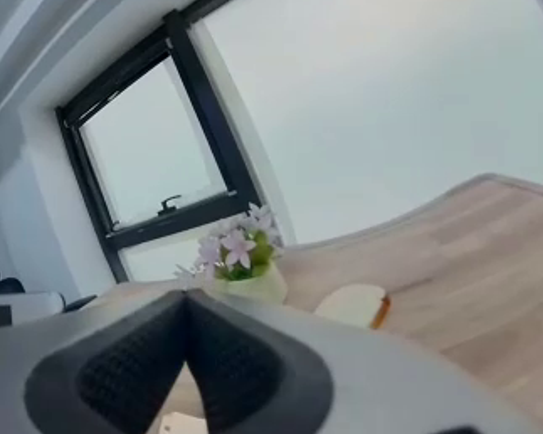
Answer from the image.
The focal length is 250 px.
Is point (x=214, y=172) out past 240 centimetres from the camera? Reply YES or NO.

NO

What depth does the camera see point (x=121, y=248) at? Tell me briefly.

Around 127.0 centimetres.

What's the camera depth reading for point (x=283, y=202)? Tell me briefly.

I'd estimate 111.6 centimetres.

Say the depth of point (x=320, y=229). Tell me briefly.

I'd say 112.9 centimetres.

Which of point (x=160, y=197) or point (x=226, y=113) is the shorter distance from the camera? Tell me briefly.

Point (x=226, y=113), it seems.

Let me know the depth of point (x=261, y=89). Tell me briefly.

I'd estimate 99.1 centimetres.

From point (x=261, y=89), how far is point (x=320, y=229)? Tell me briefly.

The distance is about 63.4 centimetres.

